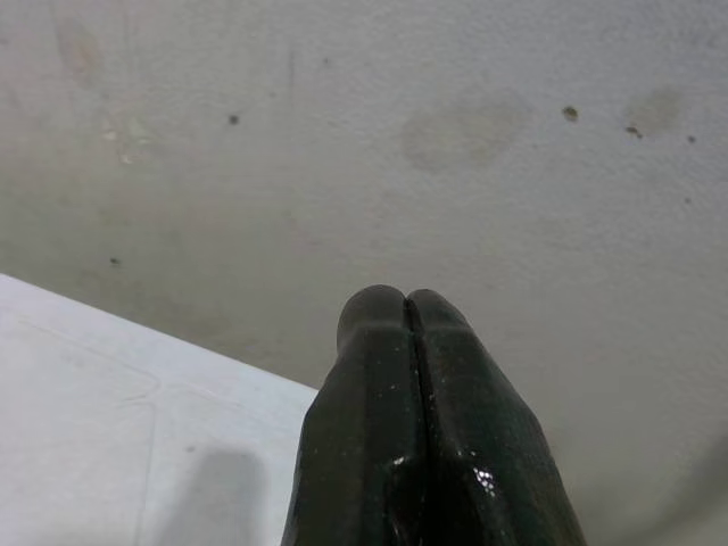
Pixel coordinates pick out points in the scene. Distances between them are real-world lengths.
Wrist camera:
The distance separating point (180,350) and point (555,171) is roughly 25.0 centimeters.
The estimated depth of point (440,90) from the camera is 28.4 centimeters.
The distance from point (374,297) to point (79,149) is 46.0 centimeters.
The picture puts point (374,297) at a depth of 9.5 centimeters.
The nearer to the camera, of point (79,149) and point (180,350), is point (180,350).
Subtracting the depth of point (555,171) from that of point (394,259) gives 7.3 centimeters.
Point (348,179) sits 33.7 centimeters from the camera.
